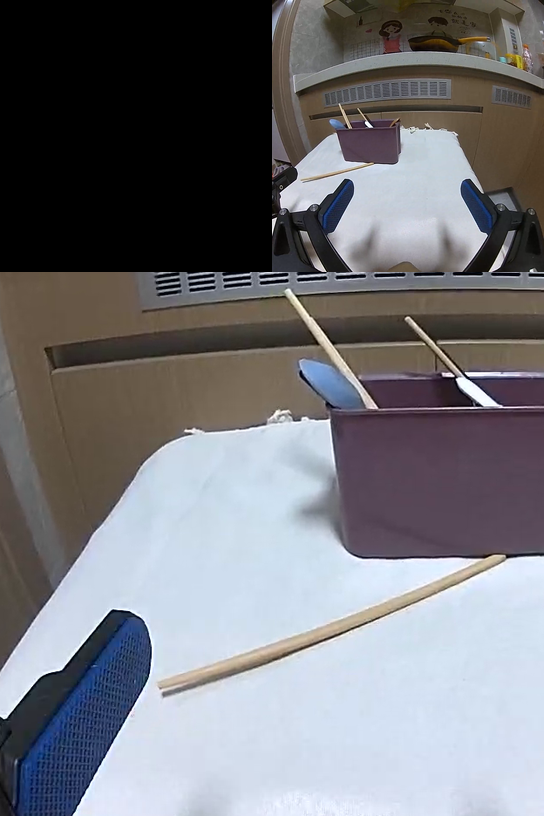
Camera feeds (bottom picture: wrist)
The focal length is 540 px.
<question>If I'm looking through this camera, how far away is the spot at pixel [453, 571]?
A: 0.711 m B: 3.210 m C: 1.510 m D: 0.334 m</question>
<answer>D</answer>
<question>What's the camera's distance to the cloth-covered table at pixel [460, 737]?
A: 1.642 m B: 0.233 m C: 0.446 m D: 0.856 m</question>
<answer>B</answer>
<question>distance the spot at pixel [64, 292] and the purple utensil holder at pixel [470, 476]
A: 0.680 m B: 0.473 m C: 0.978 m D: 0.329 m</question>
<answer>B</answer>
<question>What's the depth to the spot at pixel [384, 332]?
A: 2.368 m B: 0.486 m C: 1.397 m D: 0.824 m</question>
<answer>B</answer>
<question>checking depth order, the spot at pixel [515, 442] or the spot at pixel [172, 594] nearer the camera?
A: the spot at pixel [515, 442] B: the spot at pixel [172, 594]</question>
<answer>A</answer>
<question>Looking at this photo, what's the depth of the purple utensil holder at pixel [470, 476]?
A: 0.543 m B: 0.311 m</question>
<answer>B</answer>
